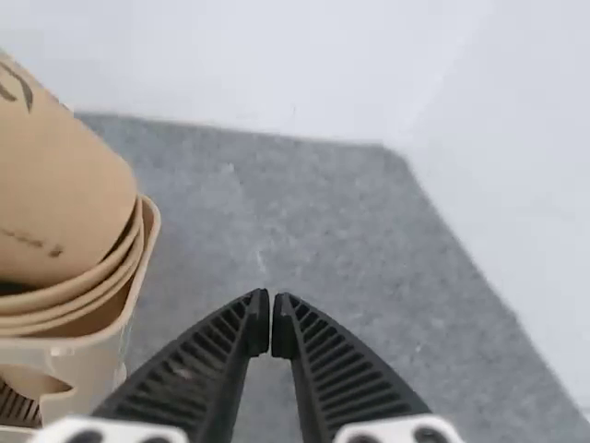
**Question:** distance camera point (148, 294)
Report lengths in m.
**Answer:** 0.332 meters

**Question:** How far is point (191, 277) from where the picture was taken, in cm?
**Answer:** 35.7 centimeters

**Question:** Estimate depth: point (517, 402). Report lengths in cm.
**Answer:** 38.9 centimeters

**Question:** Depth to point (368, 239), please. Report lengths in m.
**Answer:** 0.479 meters

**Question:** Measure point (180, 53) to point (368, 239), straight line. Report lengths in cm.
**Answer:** 30.1 centimeters

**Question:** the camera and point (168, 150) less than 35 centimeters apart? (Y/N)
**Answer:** N

